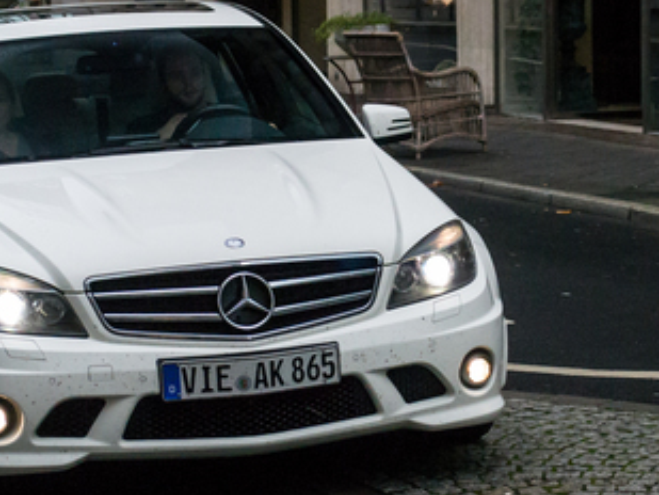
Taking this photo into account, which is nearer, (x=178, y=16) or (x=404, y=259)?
(x=404, y=259)

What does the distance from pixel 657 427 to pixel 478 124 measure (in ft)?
33.3

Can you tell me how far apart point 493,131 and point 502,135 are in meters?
0.43

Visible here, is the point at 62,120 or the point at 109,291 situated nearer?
the point at 109,291

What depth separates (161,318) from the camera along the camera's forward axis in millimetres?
5669

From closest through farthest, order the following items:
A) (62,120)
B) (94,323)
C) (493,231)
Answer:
(94,323)
(62,120)
(493,231)

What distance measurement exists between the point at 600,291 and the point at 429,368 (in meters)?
4.13

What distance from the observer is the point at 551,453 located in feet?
20.9

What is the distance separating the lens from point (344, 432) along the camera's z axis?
583 cm

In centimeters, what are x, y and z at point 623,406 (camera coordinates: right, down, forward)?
(110, 60, 711)

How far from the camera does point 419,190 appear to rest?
253 inches

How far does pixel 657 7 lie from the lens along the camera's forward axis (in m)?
17.1

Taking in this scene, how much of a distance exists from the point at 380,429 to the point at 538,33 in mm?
13674

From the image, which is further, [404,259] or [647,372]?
[647,372]

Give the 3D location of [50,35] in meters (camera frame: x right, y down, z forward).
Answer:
(-1.07, -0.81, 7.33)

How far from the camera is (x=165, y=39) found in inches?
289

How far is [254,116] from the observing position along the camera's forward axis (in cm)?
714

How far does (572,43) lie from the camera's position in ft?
62.6

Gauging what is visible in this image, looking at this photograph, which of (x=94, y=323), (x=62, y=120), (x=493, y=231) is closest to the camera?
(x=94, y=323)

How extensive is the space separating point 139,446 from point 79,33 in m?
2.20

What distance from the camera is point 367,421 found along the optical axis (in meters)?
5.85

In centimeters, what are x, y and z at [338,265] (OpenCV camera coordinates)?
(3, 6, 583)

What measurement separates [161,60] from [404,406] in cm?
199
